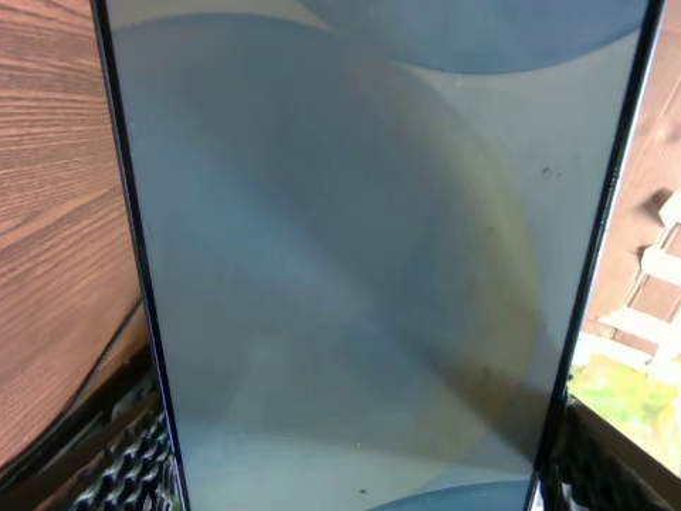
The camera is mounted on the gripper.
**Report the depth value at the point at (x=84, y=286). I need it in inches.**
14.4 inches

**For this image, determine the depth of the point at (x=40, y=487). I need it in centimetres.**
6.1 centimetres

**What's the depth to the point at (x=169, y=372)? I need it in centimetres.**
8.6 centimetres

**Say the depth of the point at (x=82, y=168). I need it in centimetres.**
32.2 centimetres

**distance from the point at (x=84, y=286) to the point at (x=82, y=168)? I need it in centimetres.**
9.9 centimetres

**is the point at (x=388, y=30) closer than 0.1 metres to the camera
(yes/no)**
yes

